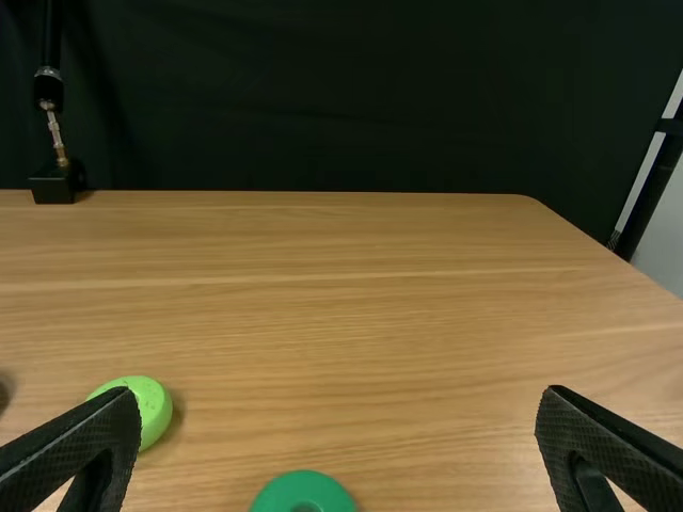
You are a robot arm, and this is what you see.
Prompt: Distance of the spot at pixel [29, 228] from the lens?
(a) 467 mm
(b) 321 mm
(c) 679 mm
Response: a

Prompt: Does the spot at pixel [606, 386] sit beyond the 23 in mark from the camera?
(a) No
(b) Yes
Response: a

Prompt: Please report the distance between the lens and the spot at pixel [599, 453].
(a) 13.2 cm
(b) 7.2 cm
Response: b

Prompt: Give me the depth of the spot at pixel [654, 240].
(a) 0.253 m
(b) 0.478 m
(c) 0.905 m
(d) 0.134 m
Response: c

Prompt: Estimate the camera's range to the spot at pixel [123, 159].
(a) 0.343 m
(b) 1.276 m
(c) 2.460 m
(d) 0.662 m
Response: d

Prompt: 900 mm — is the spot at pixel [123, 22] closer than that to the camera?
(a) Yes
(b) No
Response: a

